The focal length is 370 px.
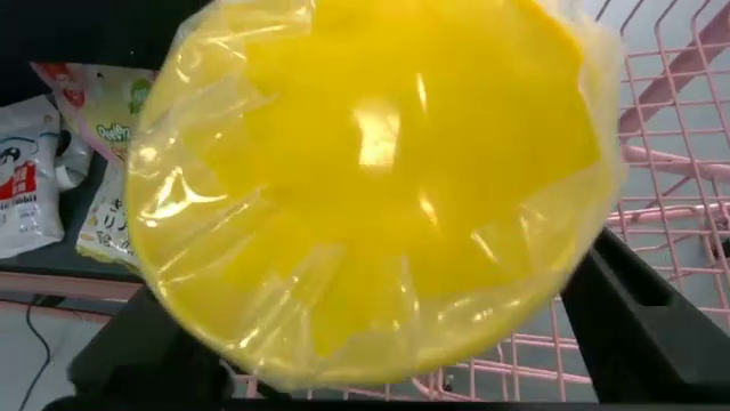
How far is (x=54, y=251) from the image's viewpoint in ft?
1.644

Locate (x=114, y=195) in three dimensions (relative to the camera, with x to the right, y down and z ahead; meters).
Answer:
(-0.299, -0.011, 0.463)

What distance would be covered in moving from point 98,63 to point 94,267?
0.972 feet

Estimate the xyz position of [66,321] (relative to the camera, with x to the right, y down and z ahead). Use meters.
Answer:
(-0.806, 0.322, 1.049)

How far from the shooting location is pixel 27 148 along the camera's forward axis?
517 mm

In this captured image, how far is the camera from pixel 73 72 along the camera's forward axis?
29.5 cm

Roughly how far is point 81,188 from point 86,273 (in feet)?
0.419

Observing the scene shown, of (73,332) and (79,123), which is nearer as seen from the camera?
(79,123)

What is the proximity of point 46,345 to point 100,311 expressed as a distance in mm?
238

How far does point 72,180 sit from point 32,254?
0.363ft

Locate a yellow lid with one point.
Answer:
(376, 182)

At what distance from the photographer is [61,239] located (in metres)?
0.500

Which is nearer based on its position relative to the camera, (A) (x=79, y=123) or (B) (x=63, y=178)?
(A) (x=79, y=123)

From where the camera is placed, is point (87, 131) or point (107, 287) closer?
point (87, 131)

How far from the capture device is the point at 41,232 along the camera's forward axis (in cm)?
49.7

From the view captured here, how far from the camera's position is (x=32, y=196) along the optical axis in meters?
0.499

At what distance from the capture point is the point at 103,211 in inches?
18.07

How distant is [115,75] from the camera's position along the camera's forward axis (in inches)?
10.83
